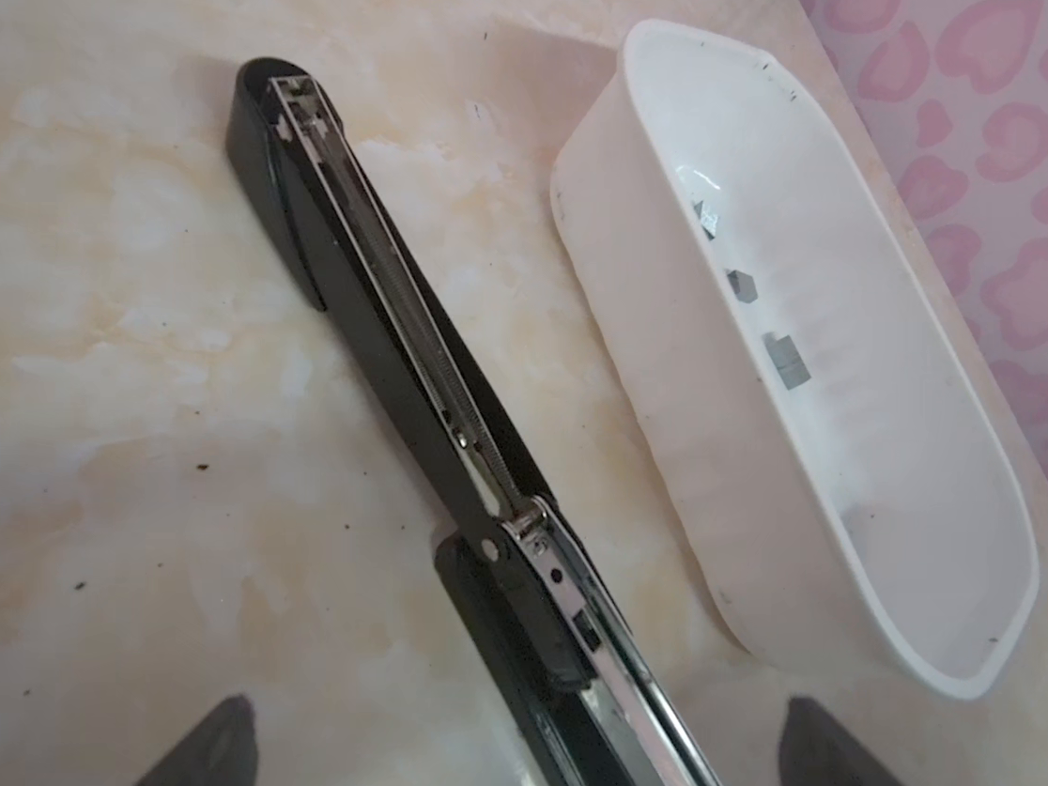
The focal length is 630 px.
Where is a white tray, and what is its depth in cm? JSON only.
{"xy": [908, 532], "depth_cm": 29.9}
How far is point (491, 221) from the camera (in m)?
0.247
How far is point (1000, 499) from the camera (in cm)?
27.7
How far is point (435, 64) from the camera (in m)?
0.263
